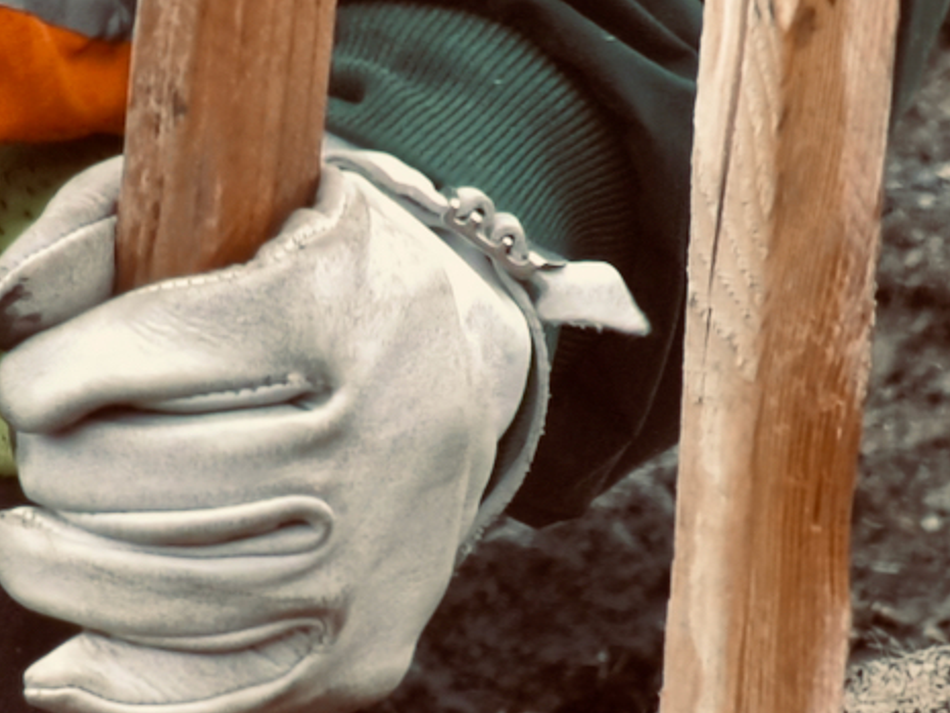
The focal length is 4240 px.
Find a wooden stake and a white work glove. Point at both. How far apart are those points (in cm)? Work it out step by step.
Wooden stake: pixel (761, 562), depth ~ 98.2 cm
White work glove: pixel (266, 446), depth ~ 104.3 cm
Offset in the image plane ~ 11.4 cm
Depth offset = 104.3 - 98.2 = 6.1 cm
Distance = sqrt(offset in the image plane**2 + depth offset**2) = sqrt(11.4**2 + 6.1**2) = 12.9 cm
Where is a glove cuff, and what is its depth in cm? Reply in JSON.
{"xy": [509, 280], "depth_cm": 111.4}
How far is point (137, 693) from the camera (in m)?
1.047
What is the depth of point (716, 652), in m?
0.986
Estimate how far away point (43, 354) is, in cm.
104.1
